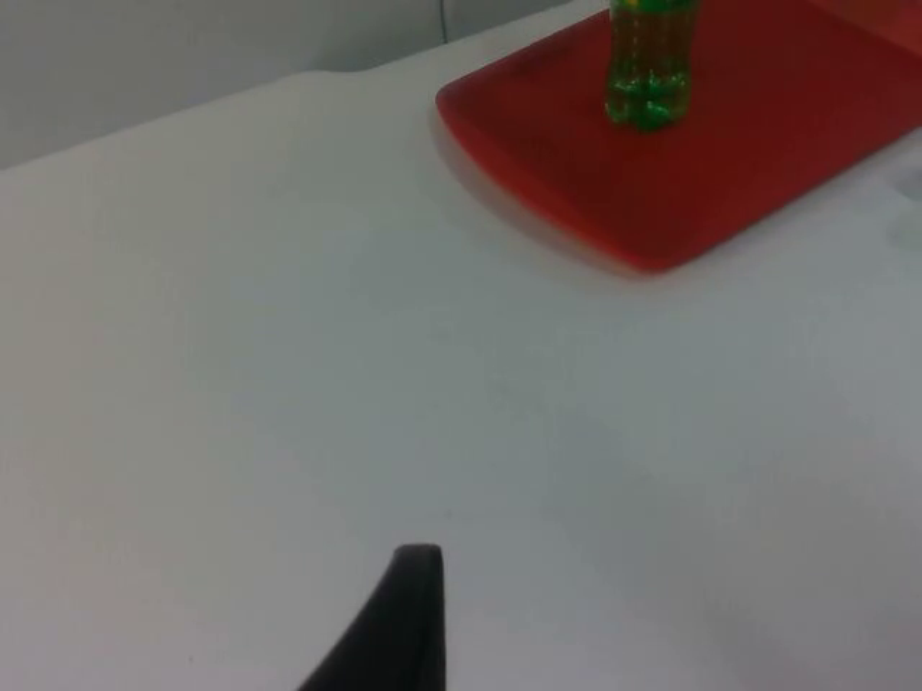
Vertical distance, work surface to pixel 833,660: 0.0 cm.
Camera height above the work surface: 39.6 cm.
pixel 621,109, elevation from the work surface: 1.8 cm.
